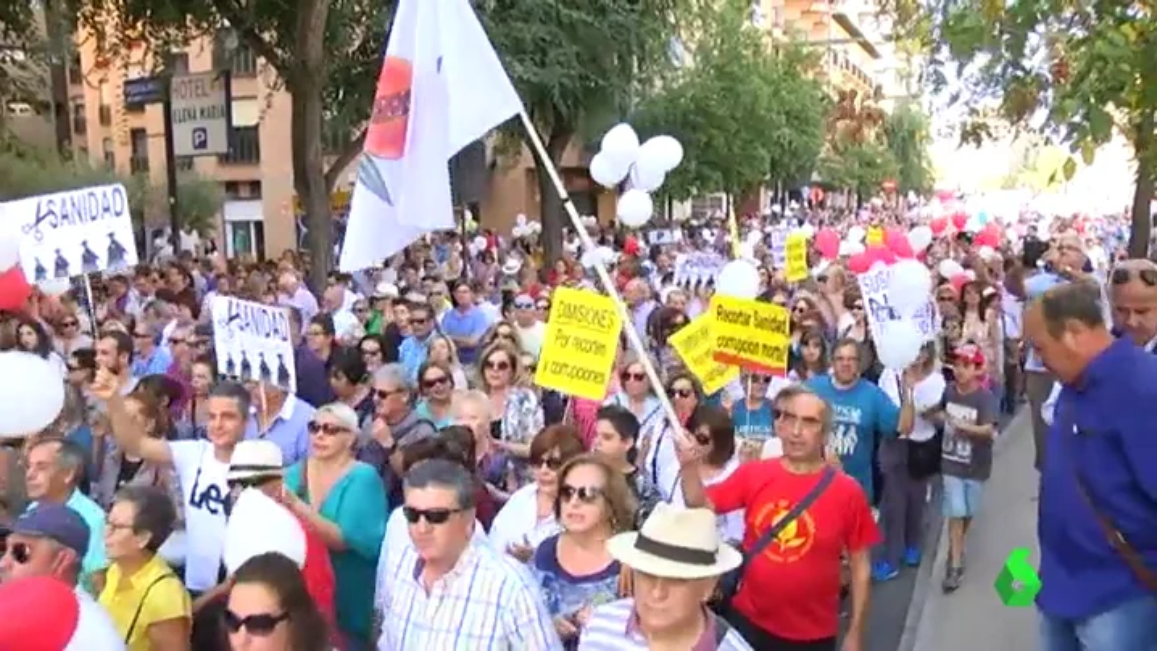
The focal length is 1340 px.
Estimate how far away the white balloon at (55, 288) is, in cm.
1108.6
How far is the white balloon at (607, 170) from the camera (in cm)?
876.6
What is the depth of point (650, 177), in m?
8.875
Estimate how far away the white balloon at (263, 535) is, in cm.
386.7
